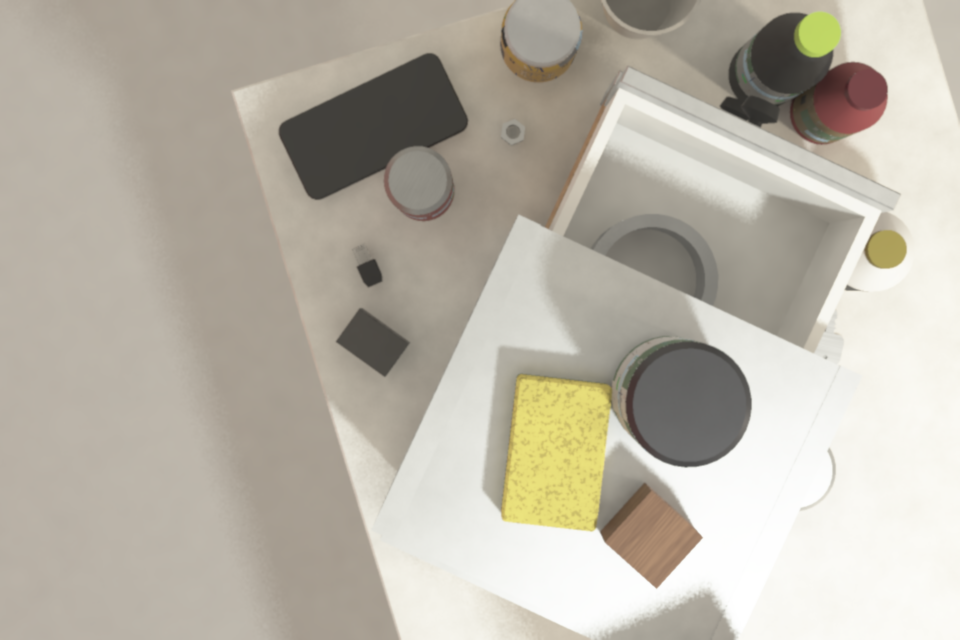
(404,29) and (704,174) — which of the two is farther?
(404,29)

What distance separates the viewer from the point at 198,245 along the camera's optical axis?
2.262m

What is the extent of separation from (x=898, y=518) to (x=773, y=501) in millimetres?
381

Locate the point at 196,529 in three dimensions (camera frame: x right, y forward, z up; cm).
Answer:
(-39.5, 227.0, -29.2)

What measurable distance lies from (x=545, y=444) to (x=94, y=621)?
1412 mm

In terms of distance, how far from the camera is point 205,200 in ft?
7.416

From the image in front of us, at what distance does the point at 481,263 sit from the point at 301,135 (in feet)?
0.615

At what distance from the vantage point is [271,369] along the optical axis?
7.432ft

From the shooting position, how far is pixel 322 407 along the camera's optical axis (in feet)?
7.436

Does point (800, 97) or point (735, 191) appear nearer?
point (735, 191)

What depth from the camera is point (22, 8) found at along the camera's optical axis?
225.5 cm

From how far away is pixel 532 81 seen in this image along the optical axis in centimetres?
138.0

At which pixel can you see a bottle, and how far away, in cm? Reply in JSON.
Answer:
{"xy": [840, 104], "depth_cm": 125.2}

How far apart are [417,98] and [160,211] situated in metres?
0.962

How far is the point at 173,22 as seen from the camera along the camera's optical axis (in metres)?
2.255

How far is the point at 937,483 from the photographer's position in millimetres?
1397

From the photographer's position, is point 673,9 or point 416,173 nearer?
point 416,173

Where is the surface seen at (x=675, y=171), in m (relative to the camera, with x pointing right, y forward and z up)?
(0.145, 1.213, 0.110)
